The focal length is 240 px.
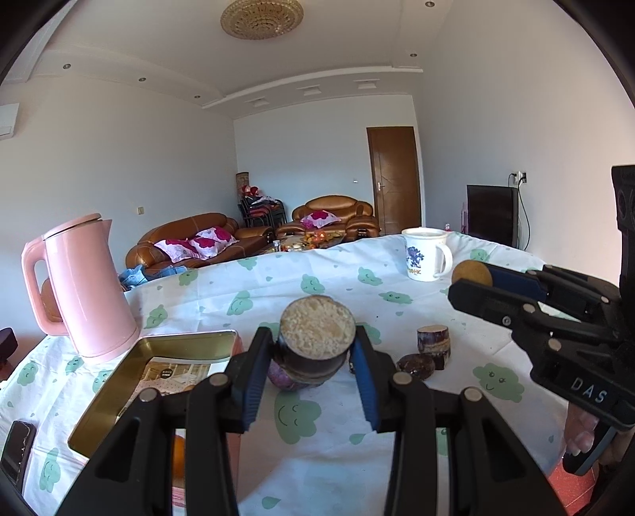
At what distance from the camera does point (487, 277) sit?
0.376 feet

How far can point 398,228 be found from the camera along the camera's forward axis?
422.3 centimetres

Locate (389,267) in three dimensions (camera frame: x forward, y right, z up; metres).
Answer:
(0.517, 0.173, 0.008)

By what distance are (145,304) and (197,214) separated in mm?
3392

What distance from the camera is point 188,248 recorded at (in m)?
2.325

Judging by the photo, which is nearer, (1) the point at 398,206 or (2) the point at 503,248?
(2) the point at 503,248

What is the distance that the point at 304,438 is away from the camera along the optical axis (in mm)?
170

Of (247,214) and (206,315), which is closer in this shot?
(206,315)

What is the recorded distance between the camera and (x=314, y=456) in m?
0.151

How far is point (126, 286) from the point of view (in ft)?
3.653

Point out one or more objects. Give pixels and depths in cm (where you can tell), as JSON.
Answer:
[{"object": "white mug", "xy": [426, 254], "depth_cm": 42.9}, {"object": "white cloth", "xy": [357, 466], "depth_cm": 13.6}, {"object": "pink kettle", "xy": [85, 286]}, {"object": "phone", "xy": [15, 451]}, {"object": "open gold-lined tin box", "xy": [158, 369], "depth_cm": 25.5}]

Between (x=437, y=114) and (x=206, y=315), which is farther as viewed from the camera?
(x=437, y=114)

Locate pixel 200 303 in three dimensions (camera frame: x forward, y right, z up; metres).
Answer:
(0.425, -0.210, -0.061)

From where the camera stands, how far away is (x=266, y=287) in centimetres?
46.5

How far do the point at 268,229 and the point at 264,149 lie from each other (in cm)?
181.2

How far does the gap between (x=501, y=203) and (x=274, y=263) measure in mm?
1552

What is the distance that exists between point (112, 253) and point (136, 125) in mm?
1636

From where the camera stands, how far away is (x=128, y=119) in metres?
1.868
